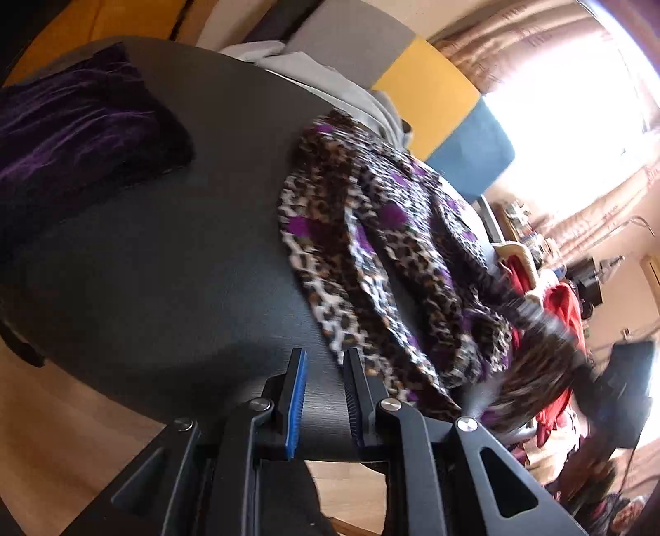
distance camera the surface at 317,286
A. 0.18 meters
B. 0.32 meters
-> A
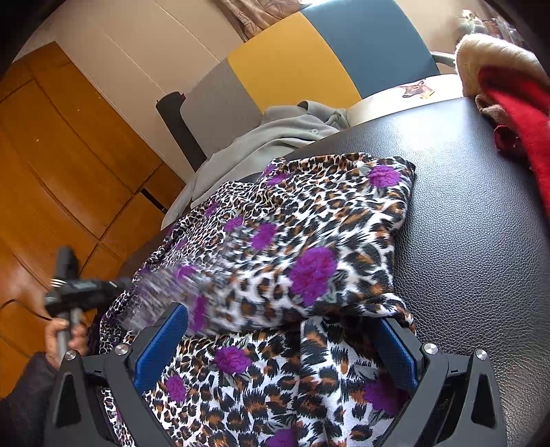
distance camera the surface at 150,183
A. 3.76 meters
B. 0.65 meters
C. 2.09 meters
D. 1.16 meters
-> D
